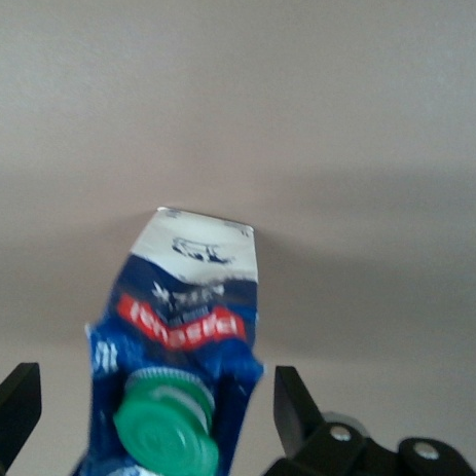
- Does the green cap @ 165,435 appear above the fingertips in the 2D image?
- no
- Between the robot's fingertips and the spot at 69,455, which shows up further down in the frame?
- the spot at 69,455
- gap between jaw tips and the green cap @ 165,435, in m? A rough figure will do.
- 0.05 metres
